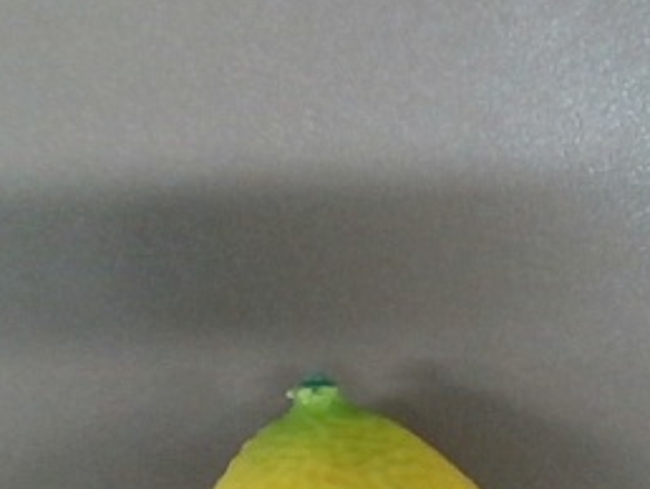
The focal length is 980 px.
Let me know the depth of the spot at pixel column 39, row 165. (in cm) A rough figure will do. The camera depth at the spot at pixel column 39, row 165 is 20 cm.
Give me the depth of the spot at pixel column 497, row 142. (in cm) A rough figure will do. In this image, the depth of the spot at pixel column 497, row 142 is roughly 19 cm.
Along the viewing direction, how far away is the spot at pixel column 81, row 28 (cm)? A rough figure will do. The spot at pixel column 81, row 28 appears at a camera distance of 20 cm.
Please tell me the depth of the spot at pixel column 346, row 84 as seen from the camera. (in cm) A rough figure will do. Looking through the camera, the spot at pixel column 346, row 84 is about 19 cm away.
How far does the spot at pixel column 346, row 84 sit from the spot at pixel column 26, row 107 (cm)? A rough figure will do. The 3D distance between the spot at pixel column 26, row 107 and the spot at pixel column 346, row 84 comes to 6 cm.
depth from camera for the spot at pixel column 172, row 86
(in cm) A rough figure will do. Along the camera's viewing axis, the spot at pixel column 172, row 86 is 20 cm out.
